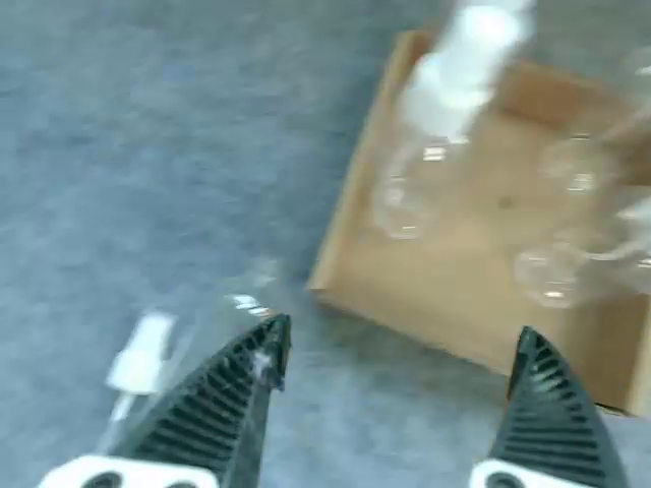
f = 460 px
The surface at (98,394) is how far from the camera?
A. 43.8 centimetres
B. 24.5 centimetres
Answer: B. 24.5 centimetres
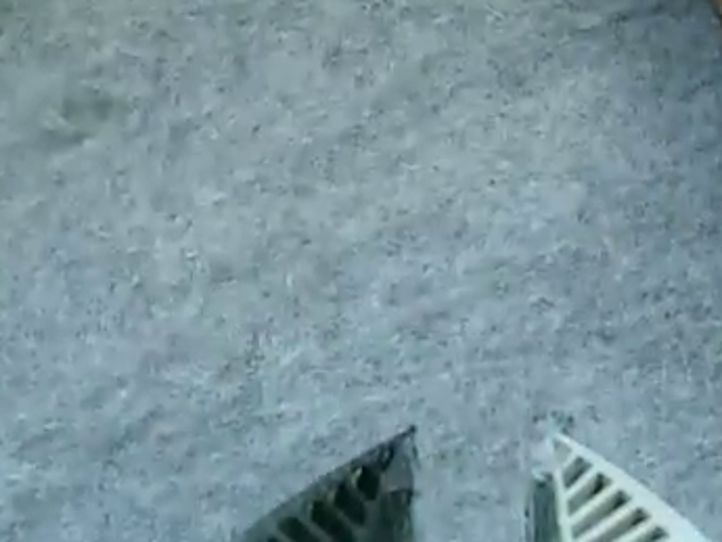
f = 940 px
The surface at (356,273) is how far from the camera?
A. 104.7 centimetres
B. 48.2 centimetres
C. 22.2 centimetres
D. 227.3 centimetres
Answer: C. 22.2 centimetres
